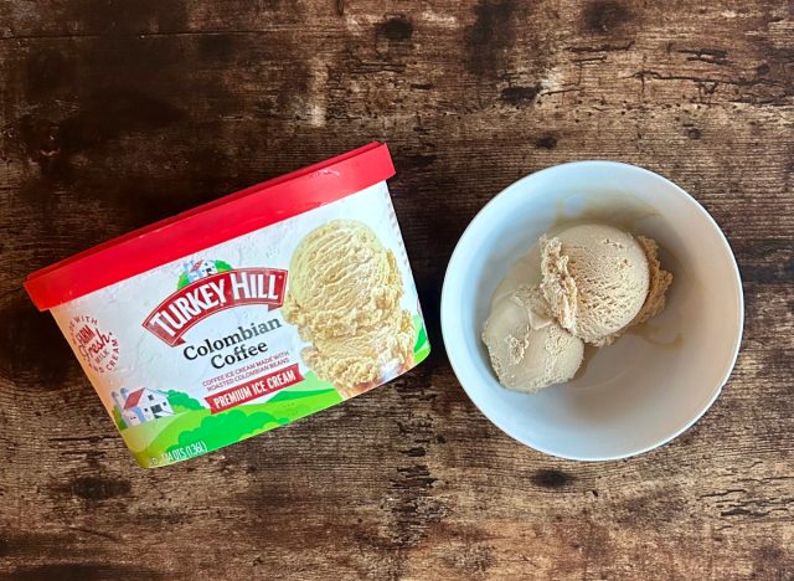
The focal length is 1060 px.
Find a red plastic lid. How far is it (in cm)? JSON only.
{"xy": [209, 225], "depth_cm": 48.2}
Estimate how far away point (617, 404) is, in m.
0.56
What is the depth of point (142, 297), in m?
0.49
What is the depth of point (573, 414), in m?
0.57
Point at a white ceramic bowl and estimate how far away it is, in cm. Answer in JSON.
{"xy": [638, 360], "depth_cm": 57.7}
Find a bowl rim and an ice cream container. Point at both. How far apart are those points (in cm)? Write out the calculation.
Bowl rim: pixel (681, 194), depth ≈ 51.8 cm
Ice cream container: pixel (245, 310), depth ≈ 50.2 cm
Difference in the image plane ≈ 21.9 cm
Depth difference = 51.8 - 50.2 = 1.6 cm
Distance = √(difference in the image plane² + depth difference²) = √(21.9² + 1.6²) = 22.0 cm
